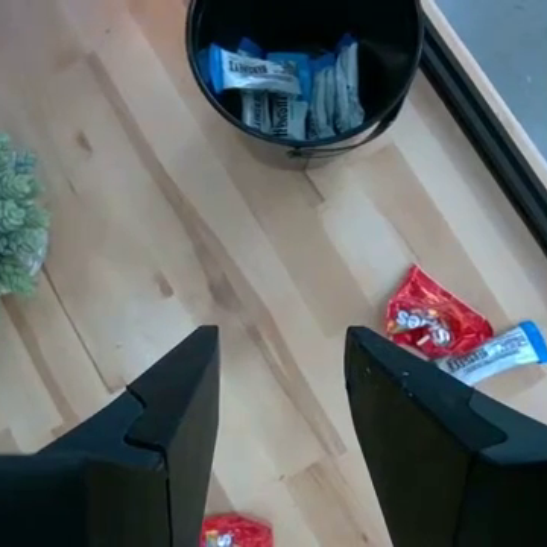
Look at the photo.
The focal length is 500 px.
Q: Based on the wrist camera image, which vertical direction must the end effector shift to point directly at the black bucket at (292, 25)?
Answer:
Up
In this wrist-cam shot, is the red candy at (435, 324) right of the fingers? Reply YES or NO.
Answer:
YES
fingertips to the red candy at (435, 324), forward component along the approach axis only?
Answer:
Around 242 mm
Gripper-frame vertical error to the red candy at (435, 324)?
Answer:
Down by 115 mm
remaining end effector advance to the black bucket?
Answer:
Around 341 mm
